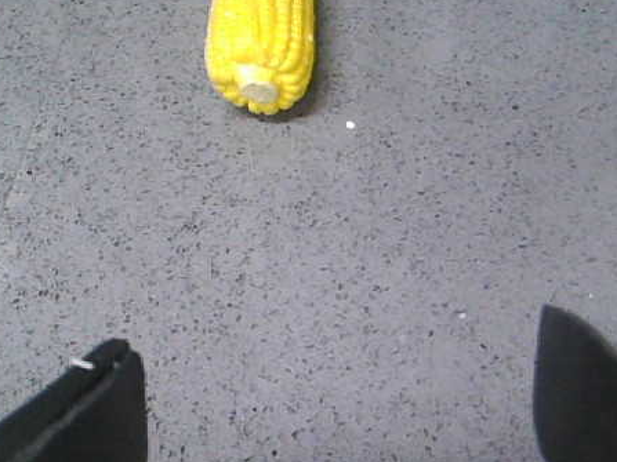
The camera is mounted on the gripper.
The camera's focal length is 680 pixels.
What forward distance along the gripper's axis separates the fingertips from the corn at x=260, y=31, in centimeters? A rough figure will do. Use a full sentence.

Along where the gripper points, the separation between its tips and the corn at x=260, y=31 is 22 centimeters.

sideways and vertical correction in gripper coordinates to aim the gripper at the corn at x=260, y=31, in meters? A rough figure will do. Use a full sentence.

To line the gripper up with the corn at x=260, y=31 in its own frame, it should move 0.04 meters to the left and 0.03 meters up.

